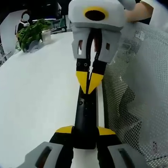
Measured in 3D, the distance from the white table at (29, 101) to point (59, 49) is 0.341 meters.
The direct distance between point (51, 109) and the long black remote control at (85, 113) works out to 0.079 meters.
The camera sees the white table at (29, 101) at a depth of 0.157 meters.
The vector from point (53, 104) to point (31, 40) has a length of 0.589 meters.
The depth of the long black remote control at (85, 113) is 0.130 meters.
Point (53, 104) sits 0.156 meters from the camera.
